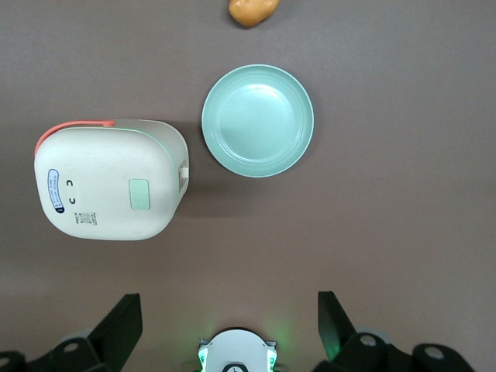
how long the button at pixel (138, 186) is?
4.3 cm
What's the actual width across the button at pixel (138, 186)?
2.5 cm
